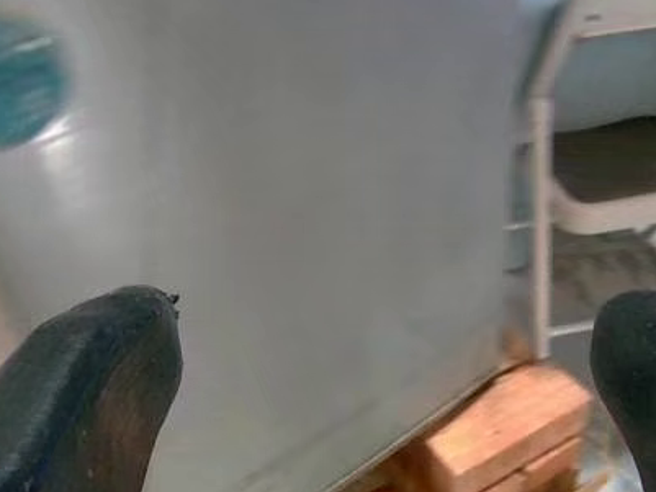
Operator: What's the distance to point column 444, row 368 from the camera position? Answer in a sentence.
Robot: The scene depth at point column 444, row 368 is 0.762 metres.
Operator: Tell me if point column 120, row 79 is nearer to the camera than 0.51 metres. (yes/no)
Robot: Yes.
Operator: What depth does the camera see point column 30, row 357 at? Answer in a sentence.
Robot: Point column 30, row 357 appears at a camera distance of 0.073 metres.
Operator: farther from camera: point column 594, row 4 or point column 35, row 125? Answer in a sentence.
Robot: In this photo, of point column 594, row 4 and point column 35, row 125, the more distant one is point column 594, row 4.
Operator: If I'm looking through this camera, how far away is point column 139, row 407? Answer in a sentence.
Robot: The distance between the lens and point column 139, row 407 is 0.085 metres.
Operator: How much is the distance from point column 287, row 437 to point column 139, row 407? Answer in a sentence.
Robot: The distance of point column 287, row 437 from point column 139, row 407 is about 0.564 metres.
